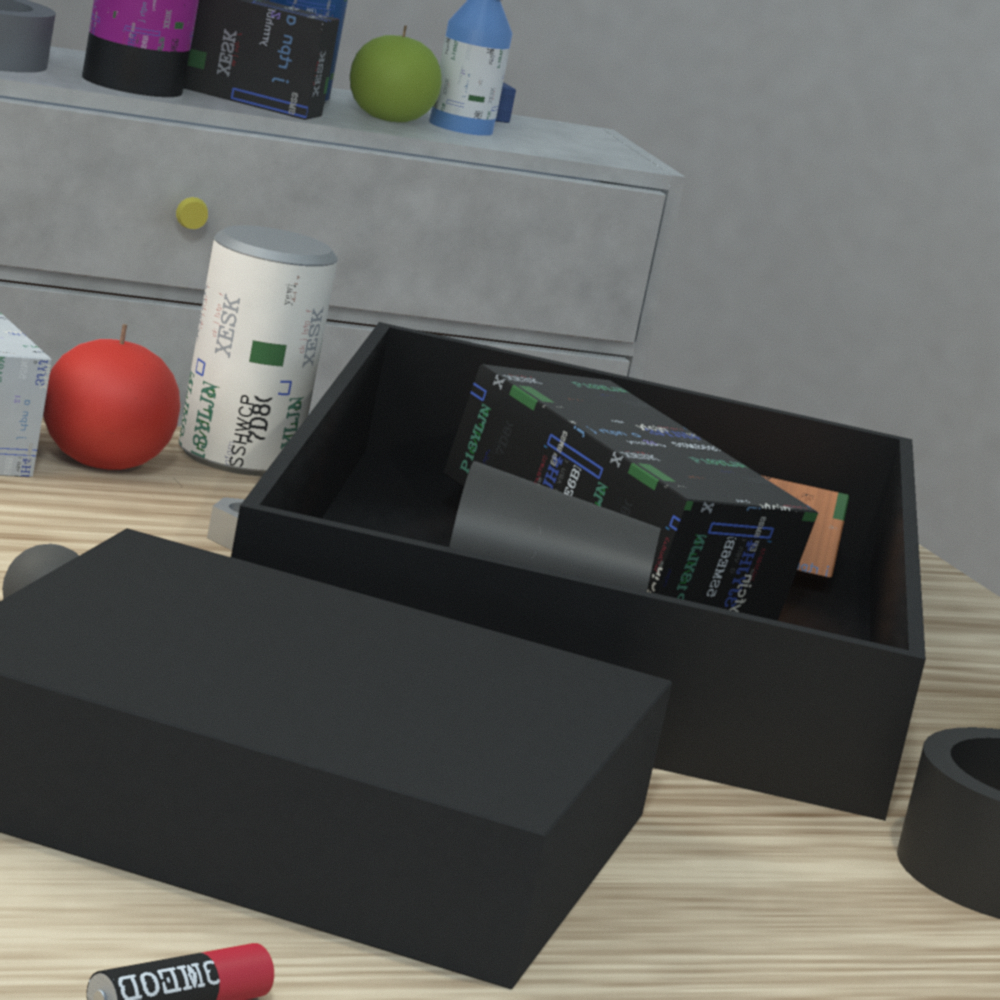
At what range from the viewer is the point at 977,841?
49.77 inches

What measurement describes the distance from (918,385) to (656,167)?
1171 millimetres

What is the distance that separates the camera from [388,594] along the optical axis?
53.10 inches

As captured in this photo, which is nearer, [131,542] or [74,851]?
[74,851]

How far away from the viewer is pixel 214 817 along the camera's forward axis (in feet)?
3.695

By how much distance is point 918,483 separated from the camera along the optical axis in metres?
3.959

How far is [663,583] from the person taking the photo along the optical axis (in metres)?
1.520

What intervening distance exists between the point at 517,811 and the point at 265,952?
0.108m

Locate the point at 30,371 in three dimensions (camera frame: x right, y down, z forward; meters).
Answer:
(-0.234, -0.064, 1.561)

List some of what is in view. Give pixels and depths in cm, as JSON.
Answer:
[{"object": "box", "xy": [317, 751], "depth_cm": 112.5}]

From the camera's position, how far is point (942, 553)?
395.9 cm

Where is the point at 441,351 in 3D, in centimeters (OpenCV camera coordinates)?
(-3.2, -8.2, 172.3)

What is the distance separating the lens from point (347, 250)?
8.983ft

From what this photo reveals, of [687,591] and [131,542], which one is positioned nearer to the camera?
[131,542]

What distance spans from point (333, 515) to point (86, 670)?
0.462 m

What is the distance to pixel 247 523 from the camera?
53.06 inches

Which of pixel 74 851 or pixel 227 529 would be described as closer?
pixel 74 851

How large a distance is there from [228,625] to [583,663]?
0.487 ft
